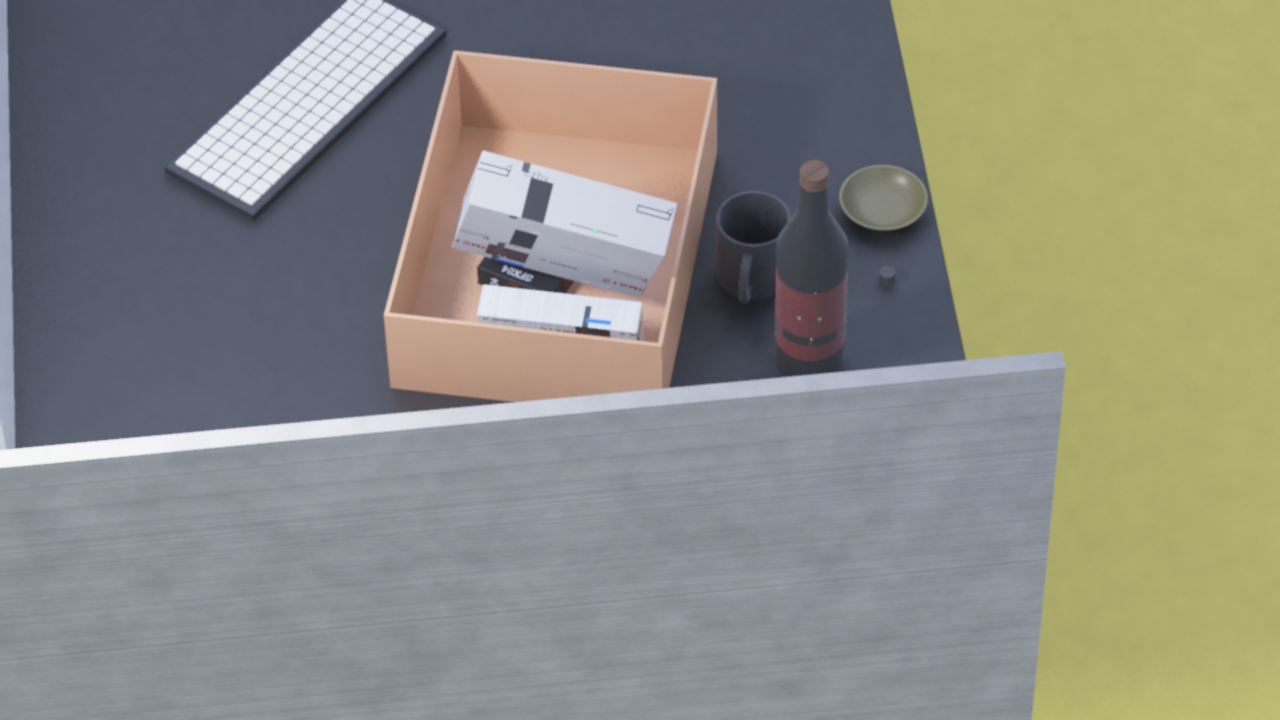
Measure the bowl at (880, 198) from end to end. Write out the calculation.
Real size ≈ 9.8 cm
Endpoints: (840, 198), (927, 198)
Apparent size = 927 − 840 = 87 px
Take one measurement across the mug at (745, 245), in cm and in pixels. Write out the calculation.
Real size ≈ 6.7 cm
Endpoints: (716, 240), (776, 252)
Apparent size = √((776 − 716)² + (252 − 240)²) = 61 px
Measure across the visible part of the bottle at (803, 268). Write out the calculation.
Real size ≈ 7.5 cm
Endpoints: (776, 268), (847, 269)
Apparent size = √((847 − 776)² + (269 − 268)²) = 71 px
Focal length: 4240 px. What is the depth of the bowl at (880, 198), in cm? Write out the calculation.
Distance from the camera = focal length × real size ÷ apparent size = 4240 × 9.8 ÷ 87 = 477.6 cm
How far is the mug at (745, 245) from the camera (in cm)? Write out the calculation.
Distance from the camera = focal length × real size ÷ apparent size = 4240 × 6.7 ÷ 61 = 465.7 cm
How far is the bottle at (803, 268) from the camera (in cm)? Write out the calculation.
Distance from the camera = focal length × real size ÷ apparent size = 4240 × 7.5 ÷ 71 = 447.9 cm
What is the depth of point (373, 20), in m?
4.964
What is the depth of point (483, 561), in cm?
415.7
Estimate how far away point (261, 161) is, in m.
4.820
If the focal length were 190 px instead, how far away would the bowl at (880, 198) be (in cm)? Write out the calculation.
Distance from the camera = focal length × real size ÷ apparent size = 190 × 9.8 ÷ 87 = 21.4 cm
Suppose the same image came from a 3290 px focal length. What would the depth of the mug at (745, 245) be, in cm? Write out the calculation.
Distance from the camera = focal length × real size ÷ apparent size = 3290 × 6.7 ÷ 61 = 361.4 cm
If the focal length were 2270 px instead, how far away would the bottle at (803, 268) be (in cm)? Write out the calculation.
Distance from the camera = focal length × real size ÷ apparent size = 2270 × 7.5 ÷ 71 = 239.8 cm
